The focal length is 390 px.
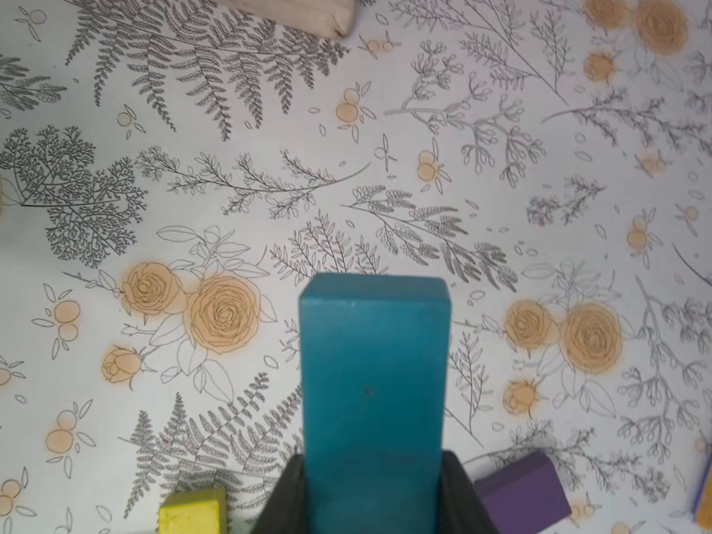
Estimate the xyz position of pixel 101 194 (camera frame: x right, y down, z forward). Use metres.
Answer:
(-0.139, -0.038, 0.219)

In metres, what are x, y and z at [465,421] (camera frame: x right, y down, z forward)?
(0.063, 0.081, 0.226)

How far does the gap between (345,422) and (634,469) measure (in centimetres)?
23.8

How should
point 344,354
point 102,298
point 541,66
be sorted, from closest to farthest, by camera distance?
point 344,354 < point 102,298 < point 541,66

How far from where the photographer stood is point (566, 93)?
9.65 inches

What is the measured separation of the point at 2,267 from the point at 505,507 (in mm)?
290

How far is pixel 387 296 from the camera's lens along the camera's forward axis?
0.076 m

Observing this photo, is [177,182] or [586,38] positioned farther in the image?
[586,38]

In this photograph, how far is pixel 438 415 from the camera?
0.079m

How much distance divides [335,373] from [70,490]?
210 mm

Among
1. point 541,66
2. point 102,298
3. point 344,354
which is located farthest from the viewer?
point 541,66

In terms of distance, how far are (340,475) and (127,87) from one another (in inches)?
9.17

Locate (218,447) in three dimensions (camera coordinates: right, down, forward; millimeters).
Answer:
(-72, 89, 215)

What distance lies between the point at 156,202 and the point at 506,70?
223 mm

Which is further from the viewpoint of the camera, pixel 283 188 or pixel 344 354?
pixel 283 188

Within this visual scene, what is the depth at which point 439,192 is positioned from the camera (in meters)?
0.234

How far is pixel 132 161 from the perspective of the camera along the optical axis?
22.2 centimetres

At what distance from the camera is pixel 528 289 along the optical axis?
234 mm

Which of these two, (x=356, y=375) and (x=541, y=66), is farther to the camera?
(x=541, y=66)

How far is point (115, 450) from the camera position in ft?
0.694

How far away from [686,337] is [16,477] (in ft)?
1.248

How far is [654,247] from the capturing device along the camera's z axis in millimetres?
242

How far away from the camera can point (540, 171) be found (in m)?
0.240
